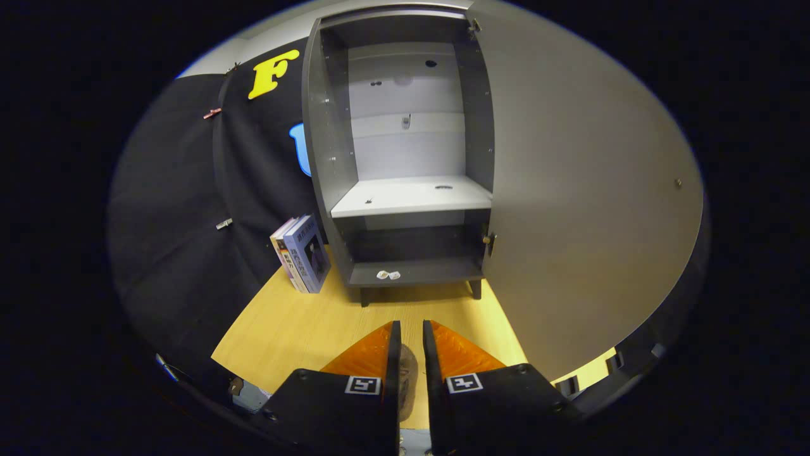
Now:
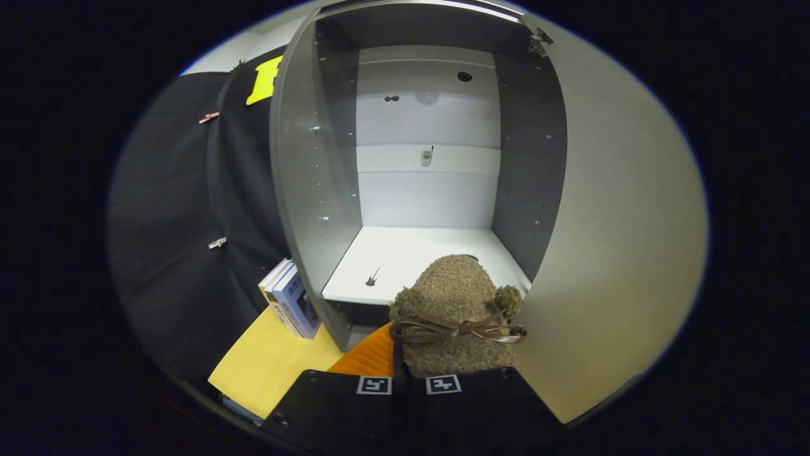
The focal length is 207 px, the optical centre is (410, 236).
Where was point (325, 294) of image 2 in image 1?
[333, 212]
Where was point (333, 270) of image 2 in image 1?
[337, 201]
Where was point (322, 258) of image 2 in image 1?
[331, 188]
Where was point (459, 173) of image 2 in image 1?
[432, 133]
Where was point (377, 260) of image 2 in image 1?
[373, 194]
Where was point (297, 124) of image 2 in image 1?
[317, 96]
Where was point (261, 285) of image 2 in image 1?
[272, 236]
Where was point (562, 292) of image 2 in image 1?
[514, 183]
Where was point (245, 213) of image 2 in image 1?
[251, 192]
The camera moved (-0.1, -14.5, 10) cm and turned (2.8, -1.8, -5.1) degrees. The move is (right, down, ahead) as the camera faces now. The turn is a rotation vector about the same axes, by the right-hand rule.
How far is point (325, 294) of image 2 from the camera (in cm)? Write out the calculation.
Match in image 1: (333, 212)
Lens distortion: too large to triangulate
Depth by eye ≈ 28.8 cm
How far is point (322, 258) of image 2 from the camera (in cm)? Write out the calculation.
Match in image 1: (331, 188)
Lens distortion: too large to triangulate
Depth by eye ≈ 30.1 cm
